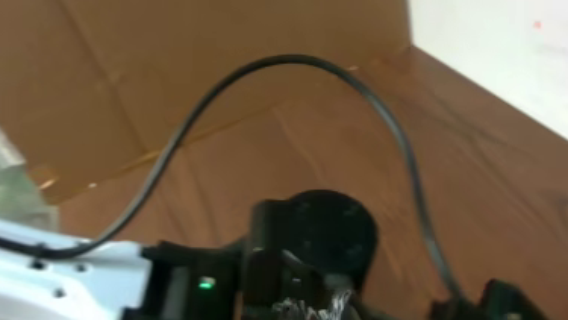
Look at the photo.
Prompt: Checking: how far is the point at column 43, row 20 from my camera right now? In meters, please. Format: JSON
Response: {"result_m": 0.800}

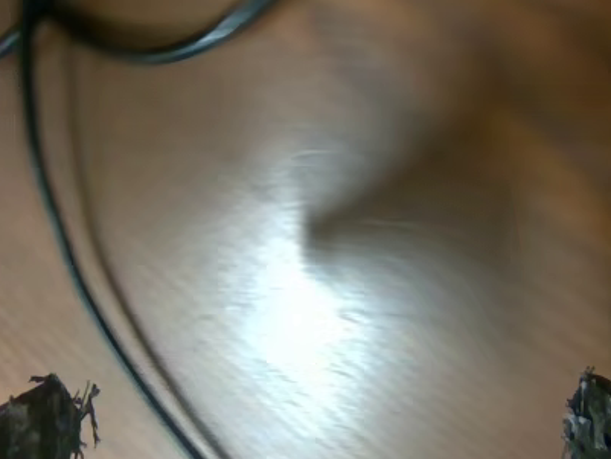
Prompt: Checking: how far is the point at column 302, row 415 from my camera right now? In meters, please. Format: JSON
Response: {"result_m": 0.151}

